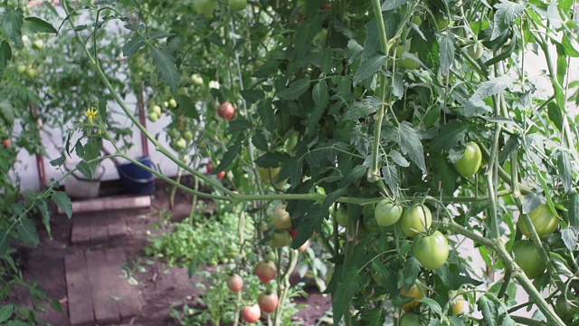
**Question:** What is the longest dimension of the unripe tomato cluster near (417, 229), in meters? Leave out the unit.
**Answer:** 0.14

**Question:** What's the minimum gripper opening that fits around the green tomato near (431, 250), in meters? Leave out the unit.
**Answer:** 0.06

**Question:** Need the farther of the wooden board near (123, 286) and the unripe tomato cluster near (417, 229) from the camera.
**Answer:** wooden board

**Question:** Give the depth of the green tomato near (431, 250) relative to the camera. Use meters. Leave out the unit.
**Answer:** 1.60

